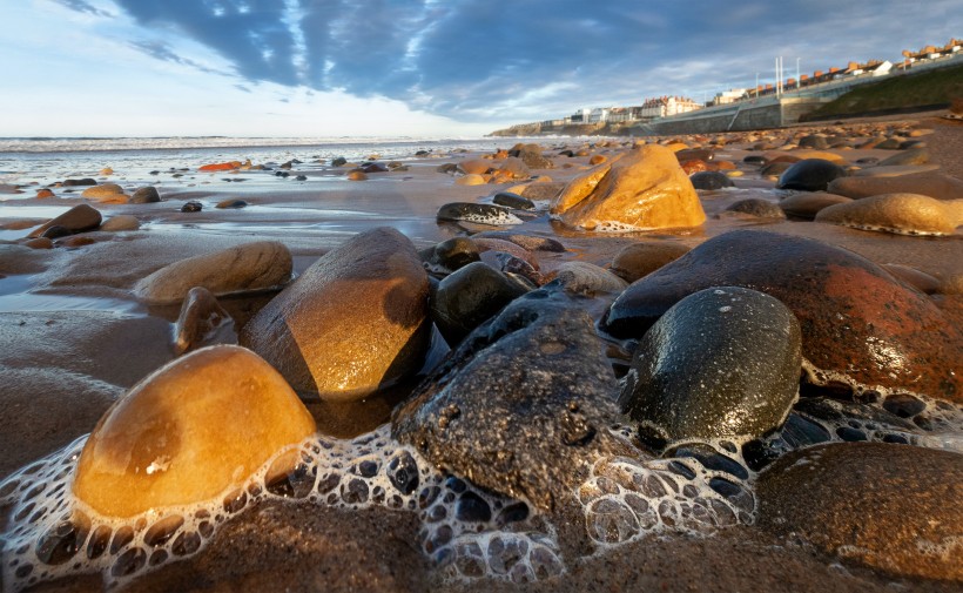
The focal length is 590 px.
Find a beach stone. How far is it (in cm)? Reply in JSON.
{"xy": [192, 435], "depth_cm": 41.6}
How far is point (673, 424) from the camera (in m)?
0.45
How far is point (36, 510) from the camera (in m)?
0.42
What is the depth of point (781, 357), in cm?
45.7
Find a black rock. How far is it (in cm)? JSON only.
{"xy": [517, 403], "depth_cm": 47.7}
